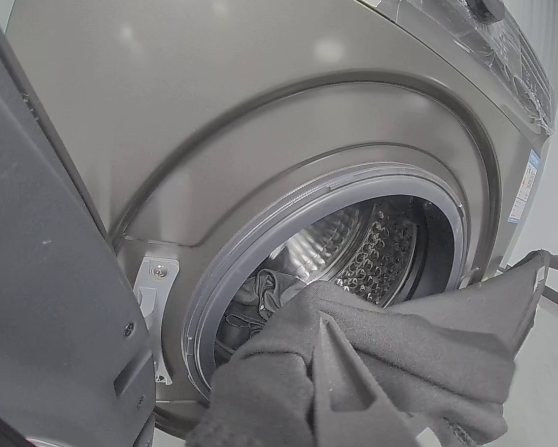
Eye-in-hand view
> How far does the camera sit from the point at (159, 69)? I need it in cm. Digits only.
10.3
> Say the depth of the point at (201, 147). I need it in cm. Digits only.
13.2
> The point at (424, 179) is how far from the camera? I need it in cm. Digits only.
19.8
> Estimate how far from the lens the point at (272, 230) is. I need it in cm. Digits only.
16.6
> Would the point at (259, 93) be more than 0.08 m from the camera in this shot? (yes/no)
yes
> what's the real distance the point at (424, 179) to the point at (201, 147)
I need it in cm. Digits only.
18.1
